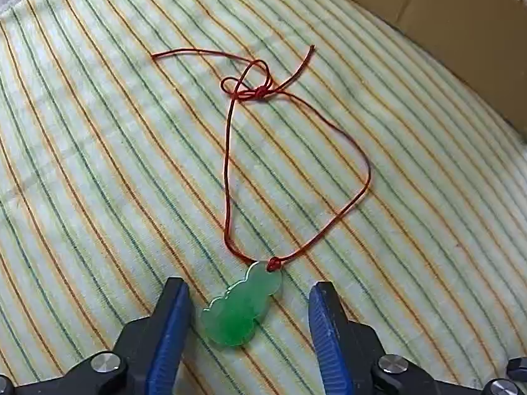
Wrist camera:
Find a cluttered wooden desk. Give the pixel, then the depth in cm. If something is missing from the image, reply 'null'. null
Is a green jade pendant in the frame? yes
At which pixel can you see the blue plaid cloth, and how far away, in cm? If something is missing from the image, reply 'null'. null
